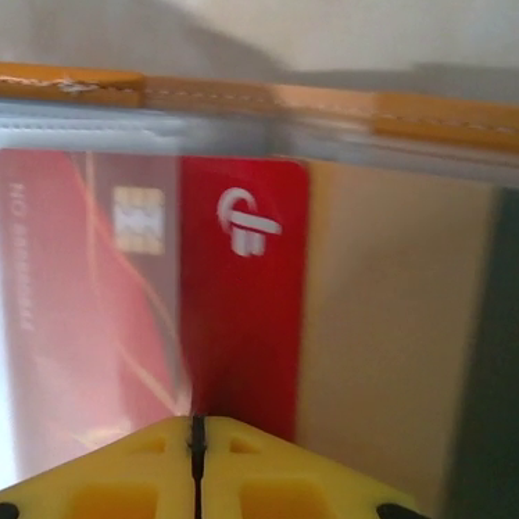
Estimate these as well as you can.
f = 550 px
When pixel columns are numbered from the right, which object has the smaller column index, the wallet or the red card seen at (156, 268)? the wallet
Which word wrongly describes where the red card seen at (156, 268) is relative to the wallet, right or left? right
